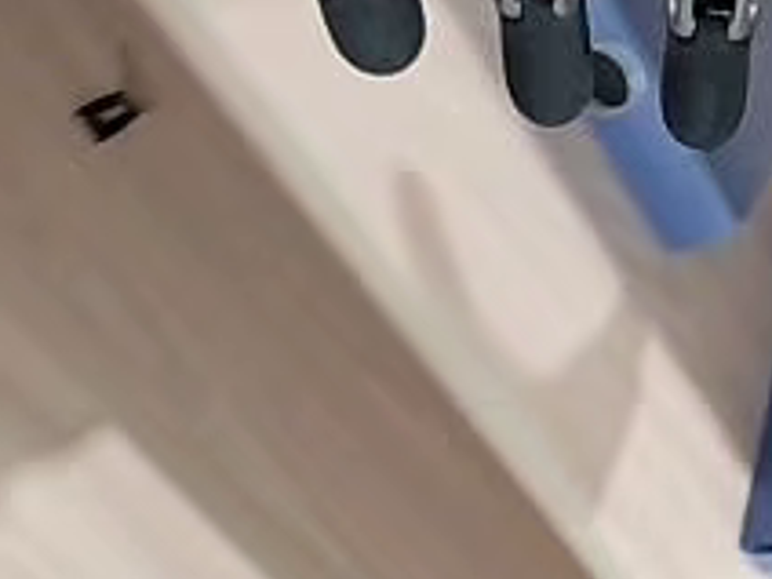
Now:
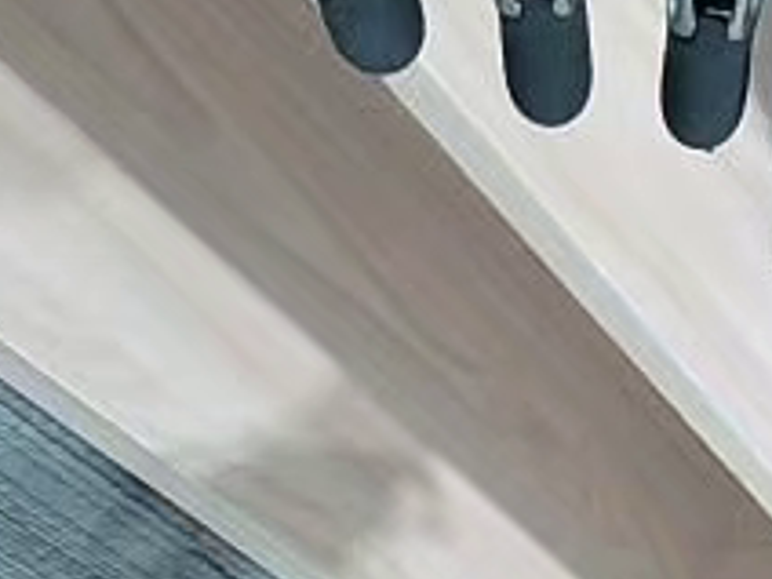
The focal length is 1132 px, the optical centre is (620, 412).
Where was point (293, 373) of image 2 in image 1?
out of view
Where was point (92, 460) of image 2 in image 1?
out of view
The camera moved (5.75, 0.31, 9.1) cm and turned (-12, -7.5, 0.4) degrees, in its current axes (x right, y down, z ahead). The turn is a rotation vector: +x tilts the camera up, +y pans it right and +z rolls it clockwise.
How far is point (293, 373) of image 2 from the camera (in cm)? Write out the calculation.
Same point in image 1: out of view, so can't triangulate
Estimated depth ~ 62.9 cm
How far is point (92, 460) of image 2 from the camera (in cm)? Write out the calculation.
Same point in image 1: out of view, so can't triangulate
Estimated depth ~ 61.9 cm
